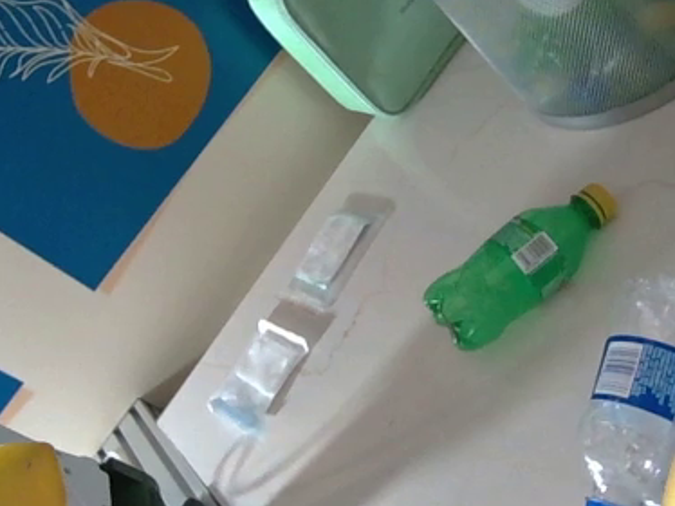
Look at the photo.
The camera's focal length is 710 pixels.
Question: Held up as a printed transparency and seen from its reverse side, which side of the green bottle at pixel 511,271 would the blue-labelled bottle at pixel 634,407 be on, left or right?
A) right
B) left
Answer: B)

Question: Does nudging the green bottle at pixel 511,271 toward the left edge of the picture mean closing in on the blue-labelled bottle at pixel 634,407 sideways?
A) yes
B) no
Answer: B)

